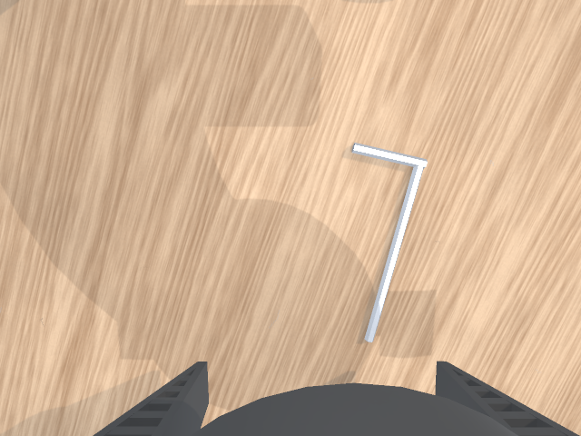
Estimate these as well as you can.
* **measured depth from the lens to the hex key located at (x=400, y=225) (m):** 0.114
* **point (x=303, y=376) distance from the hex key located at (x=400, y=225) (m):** 0.069
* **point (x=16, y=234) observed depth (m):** 0.117
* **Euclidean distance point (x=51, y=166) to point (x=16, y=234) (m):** 0.029
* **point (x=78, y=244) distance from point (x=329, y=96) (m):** 0.104
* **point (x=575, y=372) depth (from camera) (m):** 0.127
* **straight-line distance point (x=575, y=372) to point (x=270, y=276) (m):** 0.125
